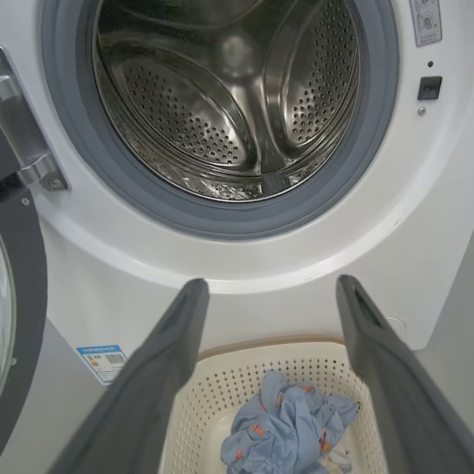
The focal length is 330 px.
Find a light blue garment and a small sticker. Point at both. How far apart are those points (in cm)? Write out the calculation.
Light blue garment: pixel (289, 417), depth: about 37.9 cm
Small sticker: pixel (105, 357), depth: about 49.1 cm
Gap in the image plane: about 27.9 cm
Depth gap = 49.1 - 37.9 = 11.2 cm
Total distance = sqrt(gap in the image plane^2 + depth gap^2) = sqrt(27.9^2 + 11.2^2) = 30.1 cm
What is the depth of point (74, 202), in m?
0.35
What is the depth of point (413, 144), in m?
0.35
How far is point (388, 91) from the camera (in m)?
0.31
